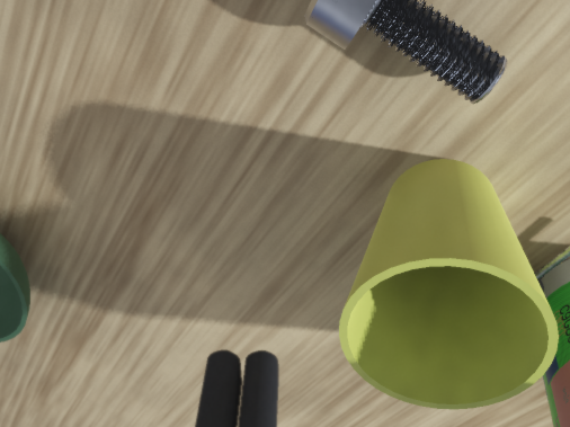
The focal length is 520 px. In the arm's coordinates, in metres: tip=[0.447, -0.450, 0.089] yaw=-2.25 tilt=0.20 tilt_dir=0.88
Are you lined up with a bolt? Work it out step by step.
Bolt: at (407, 32)
Where the gripper would land: (343, 99)
Offset right in the image ~ 0.023 m
Offset up in the image ~ 0.037 m
Image right, in the arm's axes = (cos(yaw), sin(yaw)) = (cos(-2.25), sin(-2.25)) = (-0.628, -0.778)
Image up, in the arm's axes = (-sin(yaw), cos(yaw)) = (0.778, -0.628)
Move = offset right * image right + offset up * image up = 0.023 * (-0.628, -0.778) + 0.037 * (0.778, -0.628) = (0.014, -0.041) m
New position = tip + move = (0.447, -0.450) + (0.014, -0.041) = (0.461, -0.491) m
Length of the move = sqrt(0.014**2 + (-0.041)**2) = 0.043 m
Lined up (within 0.02 m)? 0.043 >= 0.02, so no
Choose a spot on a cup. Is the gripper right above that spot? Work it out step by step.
Cup: at (446, 309)
Where the gripper would land: (343, 99)
Offset right in the image ~ 0.057 m
Offset up in the image ~ -0.074 m
Image right, in the arm's axes = (cos(yaw), sin(yaw)) = (cos(-2.25), sin(-2.25)) = (-0.628, -0.778)
Image up, in the arm's axes = (-sin(yaw), cos(yaw)) = (0.778, -0.628)
Move = offset right * image right + offset up * image up = 0.057 * (-0.628, -0.778) + (-0.074) * (0.778, -0.628) = (-0.093, 0.002) m
New position = tip + move = (0.447, -0.450) + (-0.093, 0.002) = (0.354, -0.448) m
Length of the move = sqrt((-0.093)**2 + 0.002**2) = 0.093 m
Lined up (within 0.02 m)? 0.093 >= 0.02, so no
